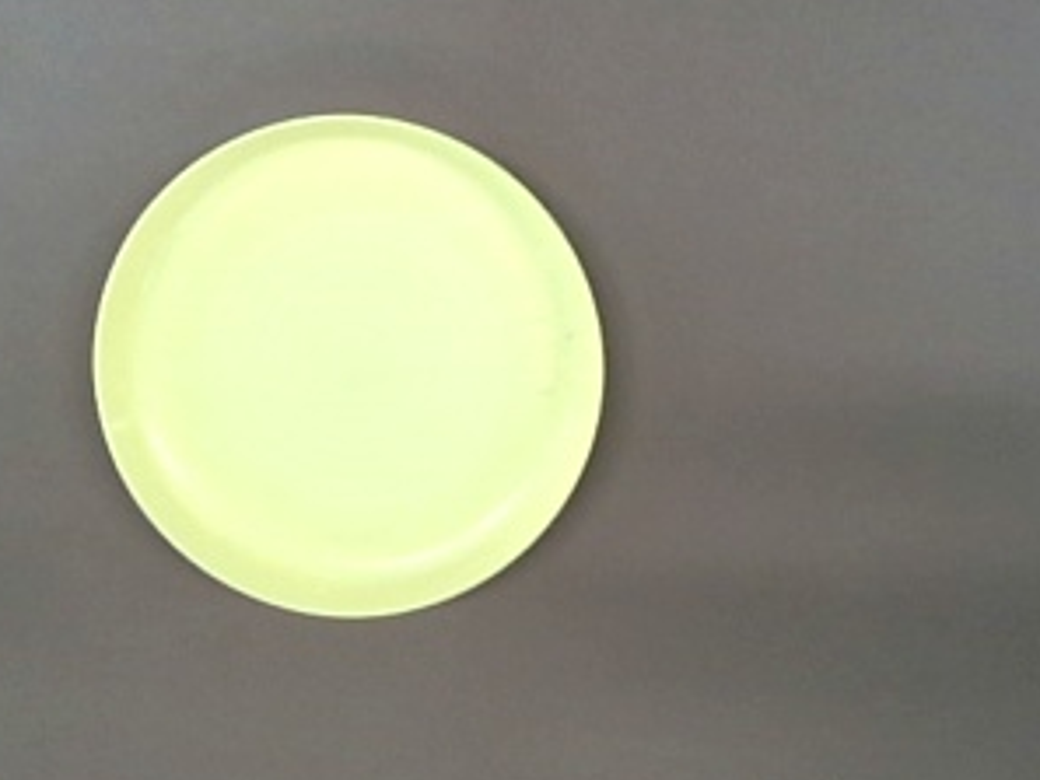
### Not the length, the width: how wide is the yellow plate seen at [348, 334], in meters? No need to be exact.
0.19 meters

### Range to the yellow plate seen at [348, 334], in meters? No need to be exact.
0.51 meters

